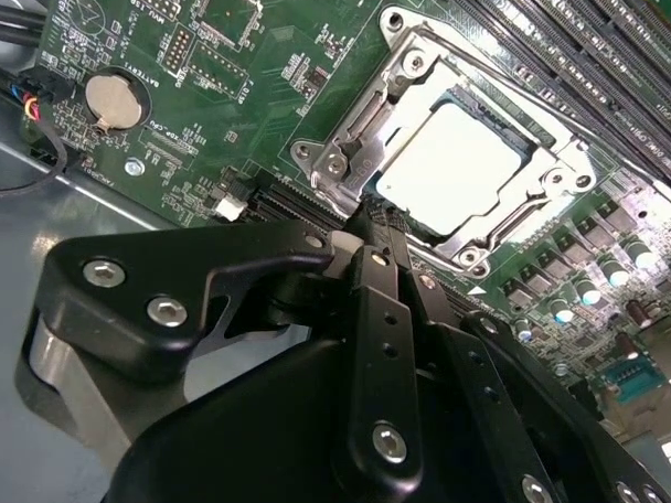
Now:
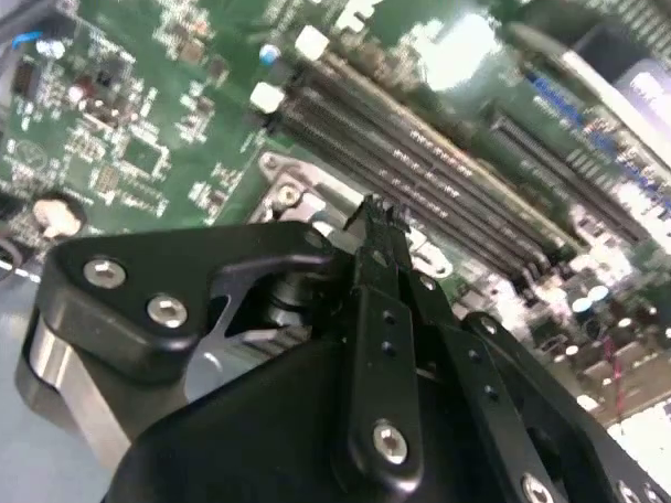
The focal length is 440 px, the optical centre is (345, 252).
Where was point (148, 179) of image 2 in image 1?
[232, 48]
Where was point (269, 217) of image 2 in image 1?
[381, 101]
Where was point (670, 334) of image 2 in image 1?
out of view
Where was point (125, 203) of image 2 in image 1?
[199, 84]
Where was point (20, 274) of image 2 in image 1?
[62, 181]
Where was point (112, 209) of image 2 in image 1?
[182, 91]
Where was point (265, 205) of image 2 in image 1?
[383, 80]
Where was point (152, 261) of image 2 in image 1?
on the gripper
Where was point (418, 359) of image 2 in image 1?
on the gripper
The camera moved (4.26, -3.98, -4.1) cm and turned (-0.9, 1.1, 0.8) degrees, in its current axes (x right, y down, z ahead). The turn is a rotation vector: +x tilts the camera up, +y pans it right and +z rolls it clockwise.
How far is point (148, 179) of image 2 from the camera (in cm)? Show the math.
Same point in image 1: (232, 48)
Lens distortion: small
Without the rotation = (232, 48) rotated by (0.9, -1.1, -0.8) degrees = (219, 40)
Shift in y = 40 - 179 = -139 px
Pixels from centre = 40 - 252 = -212 px
Depth = (focal length * move down - pixels from centre * move ahead) / shift = (440 * (-3.98) - (-212) * (-4.1)) / (-139) = (-1751.2 - 869.2) / (-139) = -2620.4 / (-139) = 18.9 cm
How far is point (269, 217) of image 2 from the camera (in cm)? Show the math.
Same point in image 1: (381, 101)
Lens distortion: small
Without the rotation = (381, 101) rotated by (0.9, -1.1, -0.8) degrees = (371, 93)
Shift in y = 93 - 217 = -124 px
Pixels from centre = 93 - 252 = -159 px
Depth = (focal length * move down - pixels from centre * move ahead) / shift = (440 * (-3.98) - (-159) * (-4.1)) / (-124) = (-1751.2 - 651.9) / (-124) = -2403.1 / (-124) = 19.4 cm
